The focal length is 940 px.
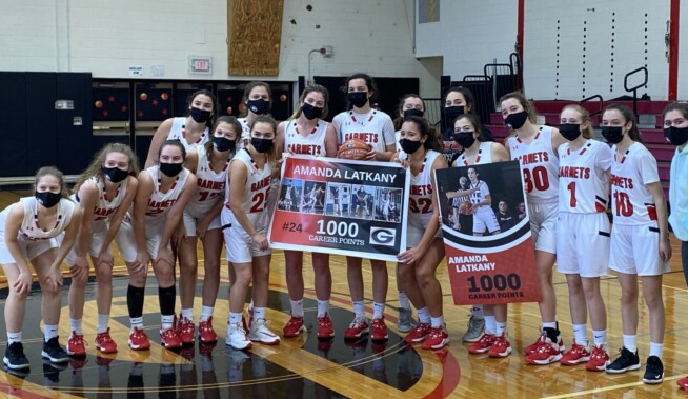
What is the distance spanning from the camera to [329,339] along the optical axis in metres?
6.57

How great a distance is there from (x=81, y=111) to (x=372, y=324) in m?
12.8

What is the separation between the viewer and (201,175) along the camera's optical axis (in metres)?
6.28

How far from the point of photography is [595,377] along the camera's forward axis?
5.57 m

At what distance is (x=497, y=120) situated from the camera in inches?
709

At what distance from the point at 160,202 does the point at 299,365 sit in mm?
1388

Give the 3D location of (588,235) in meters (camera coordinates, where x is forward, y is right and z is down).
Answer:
(5.58, 1.45, 0.21)

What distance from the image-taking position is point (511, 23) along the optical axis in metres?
18.4

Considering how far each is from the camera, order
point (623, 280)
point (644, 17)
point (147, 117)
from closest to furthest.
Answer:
point (623, 280)
point (644, 17)
point (147, 117)

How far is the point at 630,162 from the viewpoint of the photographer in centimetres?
541

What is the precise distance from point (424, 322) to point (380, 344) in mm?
368

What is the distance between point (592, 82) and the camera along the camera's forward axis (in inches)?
655

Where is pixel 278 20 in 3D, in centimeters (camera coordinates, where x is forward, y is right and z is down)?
(1925, -134, -364)

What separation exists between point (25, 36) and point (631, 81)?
10865mm

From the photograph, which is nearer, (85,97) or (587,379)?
(587,379)

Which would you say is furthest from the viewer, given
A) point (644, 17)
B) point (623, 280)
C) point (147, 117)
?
point (147, 117)

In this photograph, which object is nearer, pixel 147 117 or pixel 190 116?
pixel 190 116

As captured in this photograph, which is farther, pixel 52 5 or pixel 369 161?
pixel 52 5

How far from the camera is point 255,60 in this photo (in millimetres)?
19426

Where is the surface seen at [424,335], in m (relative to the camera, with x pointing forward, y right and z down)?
(6.55, 0.56, 0.94)

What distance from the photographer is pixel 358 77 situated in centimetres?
667

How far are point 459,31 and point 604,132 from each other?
14576mm

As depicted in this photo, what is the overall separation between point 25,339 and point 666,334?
4.46 m
